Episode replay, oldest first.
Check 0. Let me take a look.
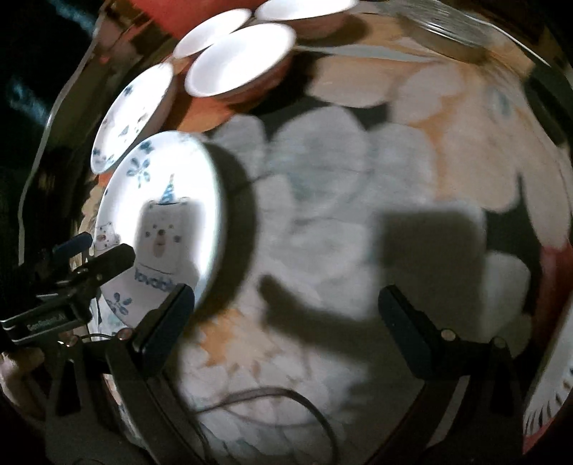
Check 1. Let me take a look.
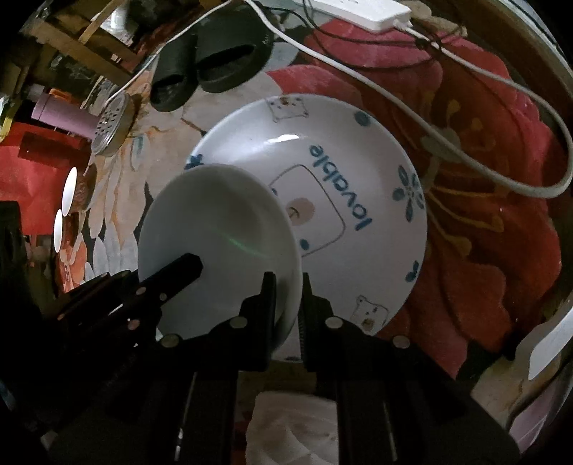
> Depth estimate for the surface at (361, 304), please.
approximately 13.1 centimeters
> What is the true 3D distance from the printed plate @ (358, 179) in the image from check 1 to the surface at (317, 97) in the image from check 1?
approximately 6.3 centimeters
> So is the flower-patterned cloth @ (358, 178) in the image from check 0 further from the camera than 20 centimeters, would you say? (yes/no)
no
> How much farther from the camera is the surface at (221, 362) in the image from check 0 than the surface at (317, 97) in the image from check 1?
3.1 centimeters
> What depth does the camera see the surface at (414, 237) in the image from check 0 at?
approximately 13.3 centimeters
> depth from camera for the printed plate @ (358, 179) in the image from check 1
approximately 14.3 centimeters
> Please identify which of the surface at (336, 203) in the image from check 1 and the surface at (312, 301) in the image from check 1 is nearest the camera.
the surface at (312, 301) in the image from check 1
